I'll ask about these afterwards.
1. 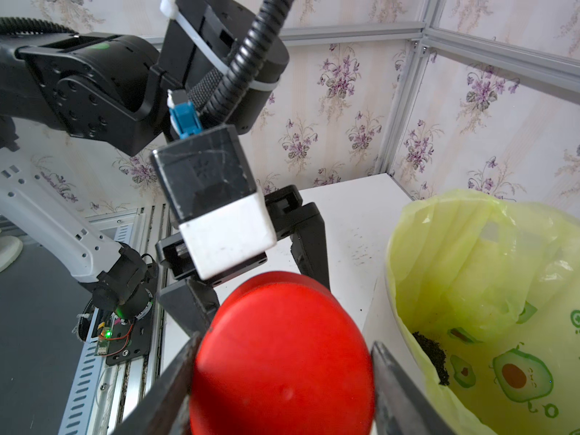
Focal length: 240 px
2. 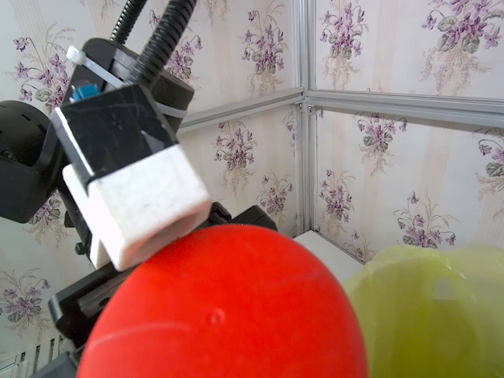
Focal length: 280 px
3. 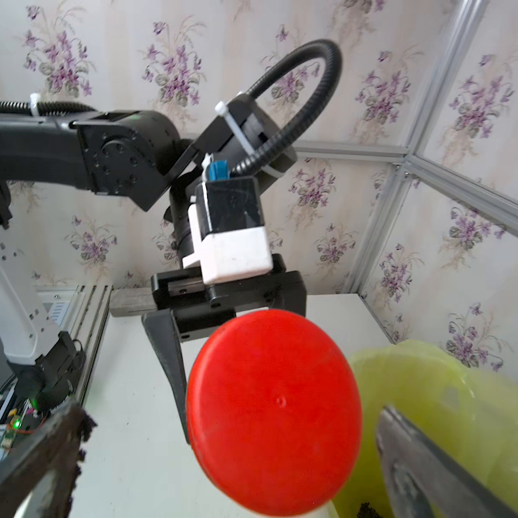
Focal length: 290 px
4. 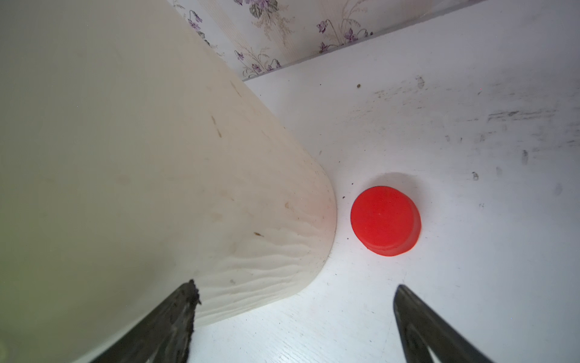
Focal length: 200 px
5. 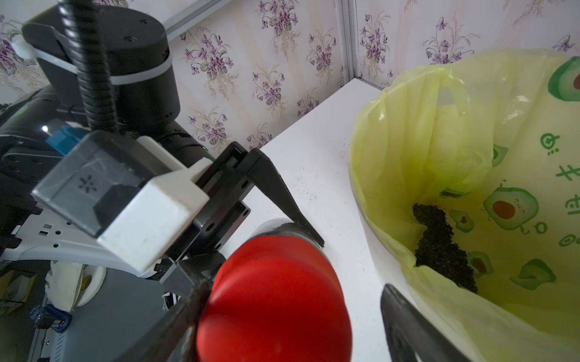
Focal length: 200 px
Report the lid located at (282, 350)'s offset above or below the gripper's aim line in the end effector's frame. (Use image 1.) up by 1.4 centimetres
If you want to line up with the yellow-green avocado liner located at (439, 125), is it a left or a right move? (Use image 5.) right
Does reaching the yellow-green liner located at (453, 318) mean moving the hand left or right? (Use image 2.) right
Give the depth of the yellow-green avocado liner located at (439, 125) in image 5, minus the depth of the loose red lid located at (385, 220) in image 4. 7.2 centimetres
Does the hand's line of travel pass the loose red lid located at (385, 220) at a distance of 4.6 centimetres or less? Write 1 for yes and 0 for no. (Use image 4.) 0
